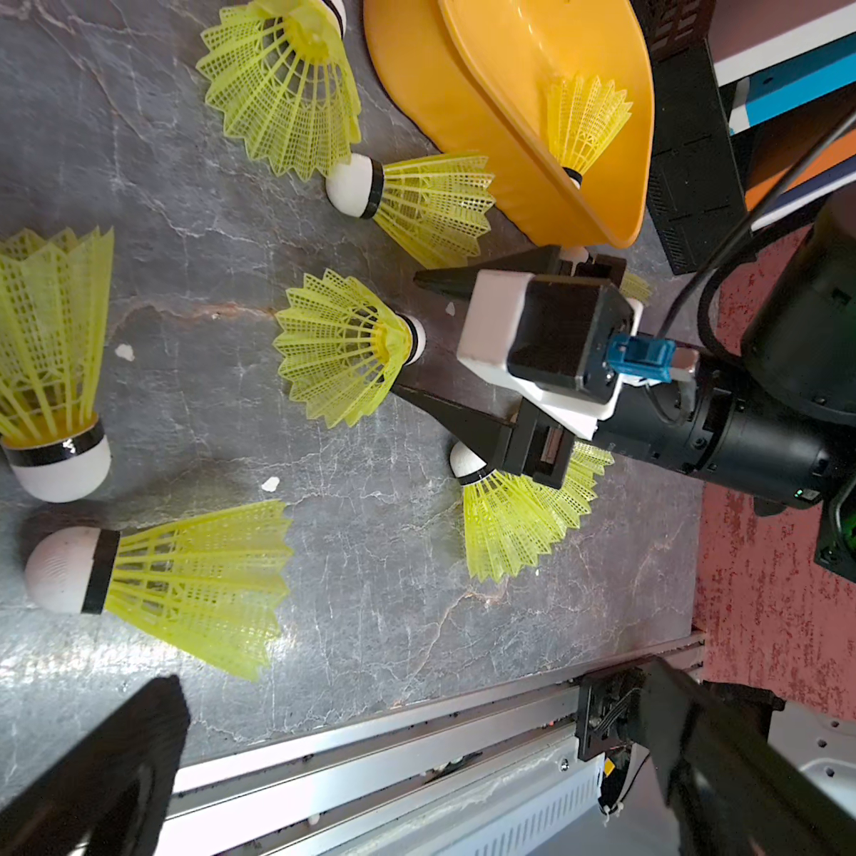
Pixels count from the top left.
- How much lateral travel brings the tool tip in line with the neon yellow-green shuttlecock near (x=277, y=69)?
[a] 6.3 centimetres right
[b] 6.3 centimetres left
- [b]
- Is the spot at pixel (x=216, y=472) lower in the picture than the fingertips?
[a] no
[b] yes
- [a]
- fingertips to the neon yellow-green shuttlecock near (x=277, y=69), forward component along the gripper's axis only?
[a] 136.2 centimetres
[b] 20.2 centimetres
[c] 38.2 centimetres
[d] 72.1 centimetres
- [b]
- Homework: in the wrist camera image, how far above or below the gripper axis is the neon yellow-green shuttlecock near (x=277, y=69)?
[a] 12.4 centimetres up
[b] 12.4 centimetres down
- [a]
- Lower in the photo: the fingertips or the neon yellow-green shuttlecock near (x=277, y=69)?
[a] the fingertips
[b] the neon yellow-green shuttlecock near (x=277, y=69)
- [a]
